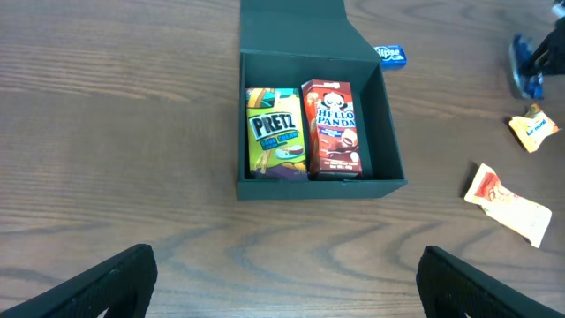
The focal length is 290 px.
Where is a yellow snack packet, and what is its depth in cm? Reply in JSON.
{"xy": [532, 126], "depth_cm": 47.2}
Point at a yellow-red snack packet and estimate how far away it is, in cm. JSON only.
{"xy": [524, 215], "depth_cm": 41.2}
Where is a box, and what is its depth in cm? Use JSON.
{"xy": [305, 45], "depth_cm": 41.1}
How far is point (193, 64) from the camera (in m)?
0.45
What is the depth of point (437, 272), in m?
0.08
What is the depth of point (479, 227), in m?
0.42
